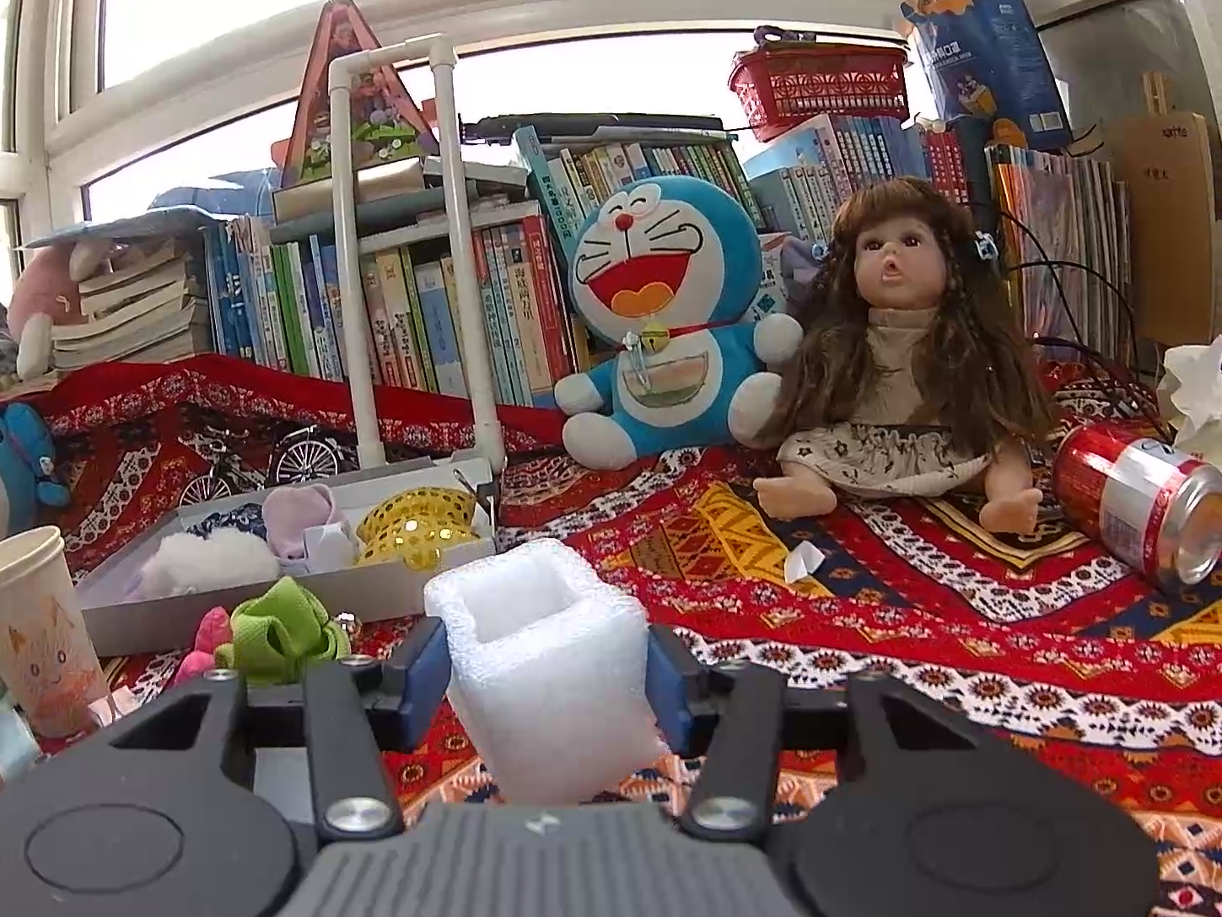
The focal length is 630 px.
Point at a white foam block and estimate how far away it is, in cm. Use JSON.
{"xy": [544, 644], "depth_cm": 12.6}
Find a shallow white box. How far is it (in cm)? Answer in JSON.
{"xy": [390, 590], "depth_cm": 32.3}
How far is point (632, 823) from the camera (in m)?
0.056
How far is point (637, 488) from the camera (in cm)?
47.8
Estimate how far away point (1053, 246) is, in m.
0.506
